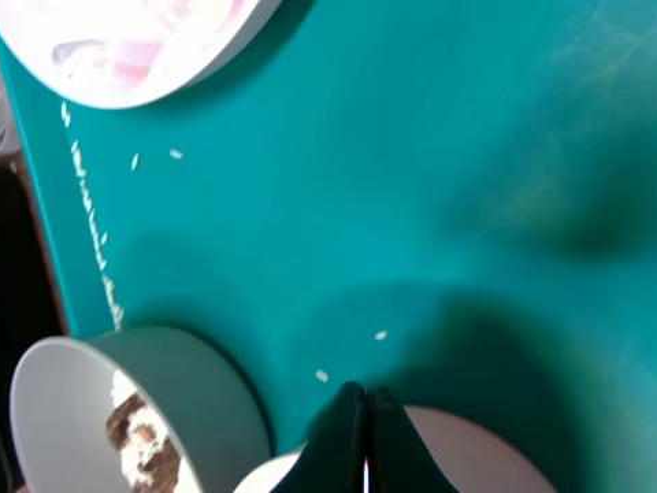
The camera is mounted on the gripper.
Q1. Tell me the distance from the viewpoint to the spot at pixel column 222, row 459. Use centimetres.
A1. Approx. 16.2 cm

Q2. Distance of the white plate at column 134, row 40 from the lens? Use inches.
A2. Approx. 6.9 in

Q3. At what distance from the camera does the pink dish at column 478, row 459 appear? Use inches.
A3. Approx. 5.1 in

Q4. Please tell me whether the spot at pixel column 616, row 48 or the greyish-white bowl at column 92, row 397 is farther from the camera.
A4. The greyish-white bowl at column 92, row 397

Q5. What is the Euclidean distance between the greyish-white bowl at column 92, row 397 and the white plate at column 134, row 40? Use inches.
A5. Approx. 6.2 in

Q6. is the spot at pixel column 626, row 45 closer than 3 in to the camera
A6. No

